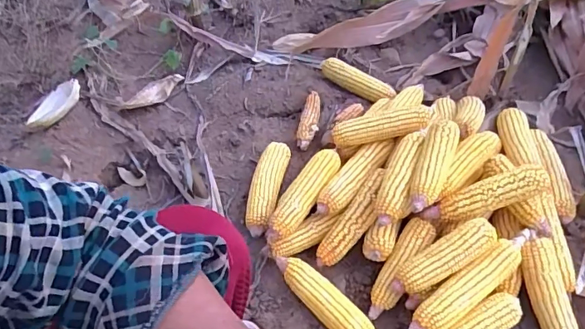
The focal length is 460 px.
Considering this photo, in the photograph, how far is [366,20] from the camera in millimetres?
1239

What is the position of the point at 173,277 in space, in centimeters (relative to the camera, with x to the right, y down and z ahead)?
(-8.3, 7.9, 32.2)

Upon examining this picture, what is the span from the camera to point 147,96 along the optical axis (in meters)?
1.24

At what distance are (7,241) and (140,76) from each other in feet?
3.74

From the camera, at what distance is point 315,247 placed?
33.21 inches

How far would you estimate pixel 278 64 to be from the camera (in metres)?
1.25

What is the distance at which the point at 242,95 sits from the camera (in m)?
1.18

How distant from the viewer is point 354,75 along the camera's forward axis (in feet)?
3.77

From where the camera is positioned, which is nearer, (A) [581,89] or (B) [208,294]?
(B) [208,294]

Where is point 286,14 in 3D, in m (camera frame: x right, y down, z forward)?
(-0.020, -0.474, 1.461)

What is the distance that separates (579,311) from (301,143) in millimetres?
591

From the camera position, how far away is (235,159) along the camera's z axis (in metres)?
1.04

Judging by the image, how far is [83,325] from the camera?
34.1 centimetres

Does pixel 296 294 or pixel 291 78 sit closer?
pixel 296 294

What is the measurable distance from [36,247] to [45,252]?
0.034ft

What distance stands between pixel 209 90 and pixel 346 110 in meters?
0.39

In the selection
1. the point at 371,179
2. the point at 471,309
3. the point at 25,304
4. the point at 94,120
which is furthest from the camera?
the point at 94,120

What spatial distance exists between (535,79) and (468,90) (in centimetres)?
21.2

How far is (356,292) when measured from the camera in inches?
32.19

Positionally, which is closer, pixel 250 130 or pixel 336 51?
pixel 250 130

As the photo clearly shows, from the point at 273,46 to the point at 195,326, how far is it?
3.584 ft

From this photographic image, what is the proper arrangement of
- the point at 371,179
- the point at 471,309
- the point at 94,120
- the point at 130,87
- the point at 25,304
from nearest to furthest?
1. the point at 25,304
2. the point at 471,309
3. the point at 371,179
4. the point at 94,120
5. the point at 130,87

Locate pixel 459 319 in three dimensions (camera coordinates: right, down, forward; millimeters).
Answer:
(259, 241, 718)
